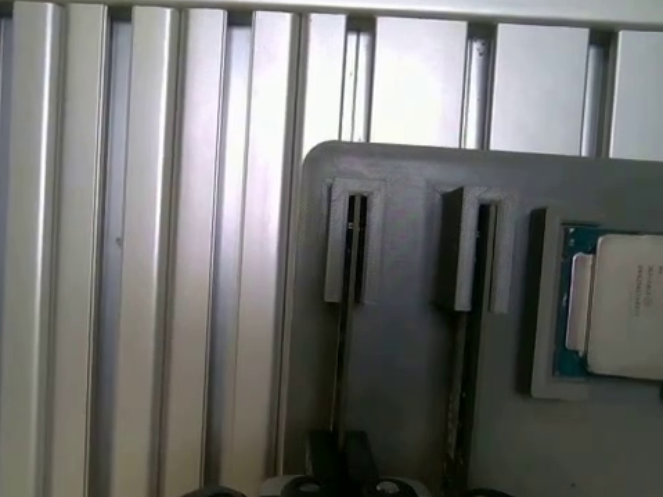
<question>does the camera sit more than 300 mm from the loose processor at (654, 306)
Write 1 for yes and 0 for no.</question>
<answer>0</answer>
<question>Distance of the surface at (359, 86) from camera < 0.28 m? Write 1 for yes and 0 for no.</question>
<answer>1</answer>
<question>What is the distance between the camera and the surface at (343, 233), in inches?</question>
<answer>6.3</answer>
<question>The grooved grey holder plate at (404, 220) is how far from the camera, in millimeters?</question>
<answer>173</answer>
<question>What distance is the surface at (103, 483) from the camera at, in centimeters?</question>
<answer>17.7</answer>
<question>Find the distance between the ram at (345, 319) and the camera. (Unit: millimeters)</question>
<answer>164</answer>
